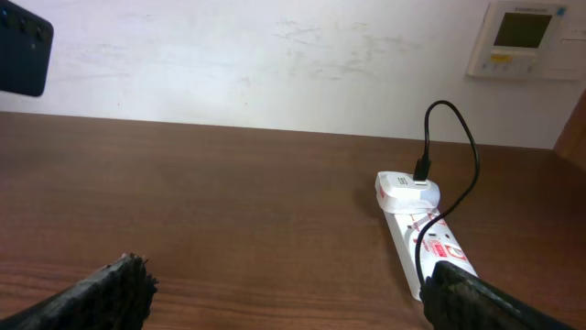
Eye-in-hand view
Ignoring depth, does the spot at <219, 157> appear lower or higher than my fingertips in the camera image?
higher
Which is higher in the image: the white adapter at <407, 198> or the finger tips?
the white adapter at <407, 198>
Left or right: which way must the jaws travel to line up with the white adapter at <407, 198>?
right
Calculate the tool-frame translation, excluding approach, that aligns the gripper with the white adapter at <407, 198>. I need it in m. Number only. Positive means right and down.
0.136, 0.110
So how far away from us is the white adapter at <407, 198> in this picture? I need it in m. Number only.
0.347
